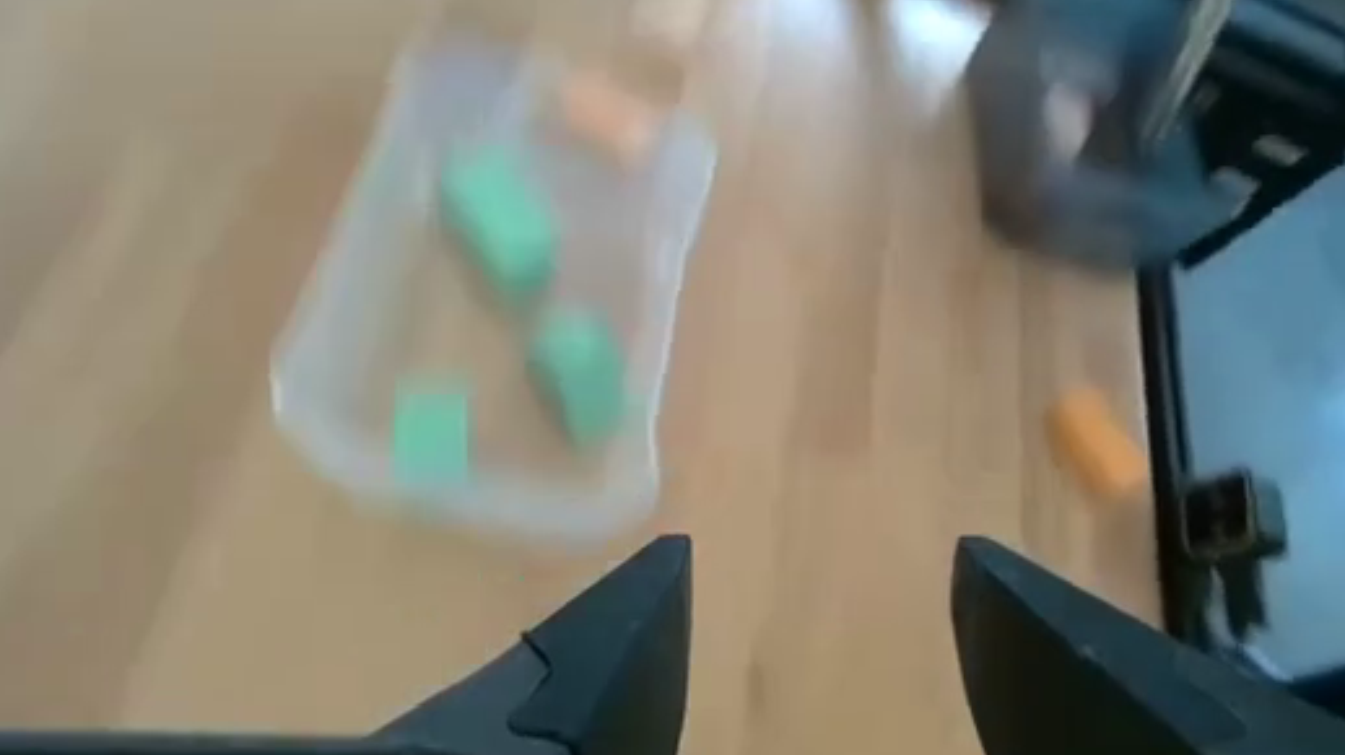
To fit around the teal block at pixel <499, 214>, the fingers should spread 0.04 metres.
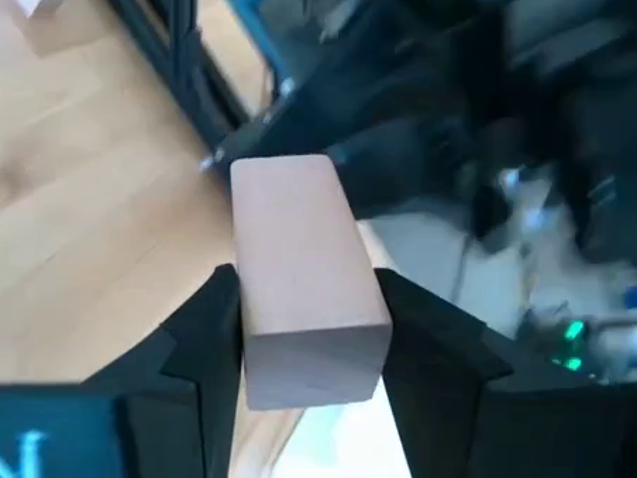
To fit around the pale tan rectangular wooden block at pixel <317, 317>, the fingers should spread 0.03 metres.
